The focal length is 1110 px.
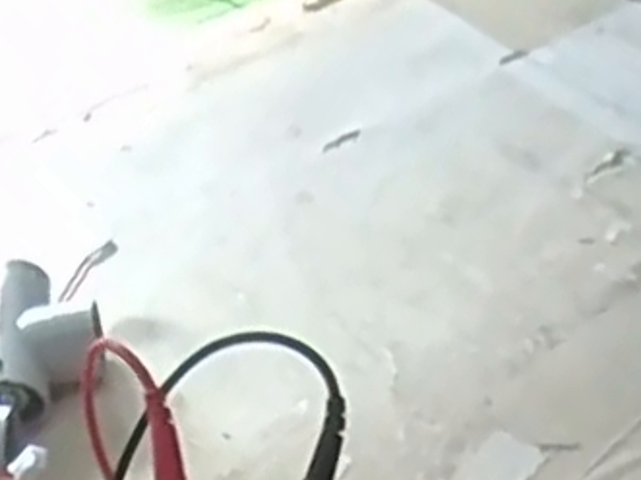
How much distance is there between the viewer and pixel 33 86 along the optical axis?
67.5 centimetres

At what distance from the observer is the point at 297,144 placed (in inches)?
24.95

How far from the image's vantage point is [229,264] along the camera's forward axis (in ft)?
1.825

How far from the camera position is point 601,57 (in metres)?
0.707

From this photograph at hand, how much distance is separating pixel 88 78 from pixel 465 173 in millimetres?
242

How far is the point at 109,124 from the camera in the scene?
0.646 m

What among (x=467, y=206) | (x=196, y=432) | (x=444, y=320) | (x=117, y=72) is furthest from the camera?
(x=117, y=72)

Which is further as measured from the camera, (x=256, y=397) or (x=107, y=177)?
(x=107, y=177)

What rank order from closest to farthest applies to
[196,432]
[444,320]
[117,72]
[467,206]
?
[196,432], [444,320], [467,206], [117,72]

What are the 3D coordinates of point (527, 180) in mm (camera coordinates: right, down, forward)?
(114, -32, 605)

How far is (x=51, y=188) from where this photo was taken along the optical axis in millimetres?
595

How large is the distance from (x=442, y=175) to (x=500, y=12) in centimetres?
19.2

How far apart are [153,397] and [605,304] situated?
0.281 metres

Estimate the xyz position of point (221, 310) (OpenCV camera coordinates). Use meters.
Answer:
(-0.047, 0.033, 0.530)

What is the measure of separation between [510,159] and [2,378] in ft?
0.977

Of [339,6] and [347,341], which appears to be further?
[339,6]

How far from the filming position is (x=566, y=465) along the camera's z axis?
0.467m

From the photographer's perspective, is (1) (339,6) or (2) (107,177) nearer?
(2) (107,177)

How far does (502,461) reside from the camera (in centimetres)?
46.8

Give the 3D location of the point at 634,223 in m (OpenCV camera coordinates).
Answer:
(0.166, -0.009, 0.580)

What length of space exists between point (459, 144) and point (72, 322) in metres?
0.246

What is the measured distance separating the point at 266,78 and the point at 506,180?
0.172 m

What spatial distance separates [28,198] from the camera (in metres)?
0.589
